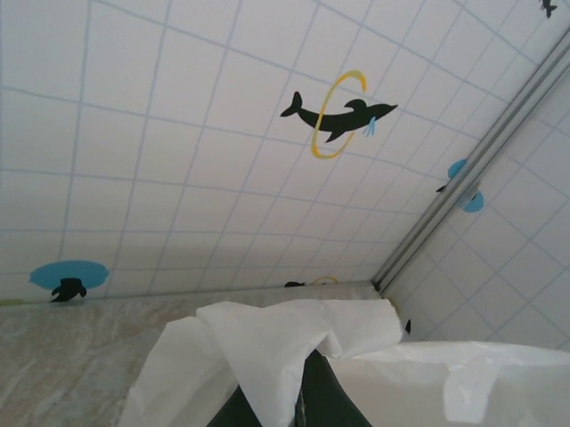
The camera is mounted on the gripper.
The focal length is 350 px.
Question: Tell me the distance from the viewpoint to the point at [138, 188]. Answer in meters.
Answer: Somewhere near 0.419 m.

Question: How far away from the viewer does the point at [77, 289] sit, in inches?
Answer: Looks like 18.9 in.

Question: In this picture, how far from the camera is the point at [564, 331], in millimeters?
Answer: Approximately 550 mm.

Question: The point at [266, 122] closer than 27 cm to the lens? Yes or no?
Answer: no

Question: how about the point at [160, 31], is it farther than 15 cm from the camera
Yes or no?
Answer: yes

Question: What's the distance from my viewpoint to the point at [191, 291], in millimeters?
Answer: Close to 584 mm.

